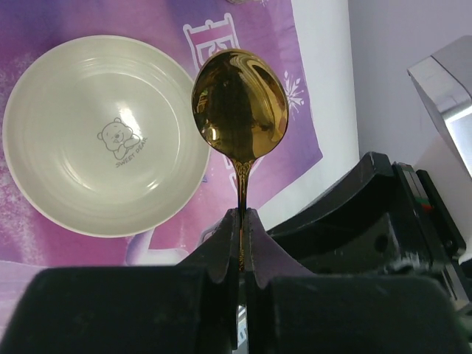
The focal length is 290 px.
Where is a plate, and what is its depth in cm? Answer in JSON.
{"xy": [107, 153], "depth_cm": 30.0}
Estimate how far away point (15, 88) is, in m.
0.227
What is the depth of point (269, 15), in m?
0.403
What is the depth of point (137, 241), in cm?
34.5
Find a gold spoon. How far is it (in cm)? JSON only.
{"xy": [240, 105], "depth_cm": 12.2}
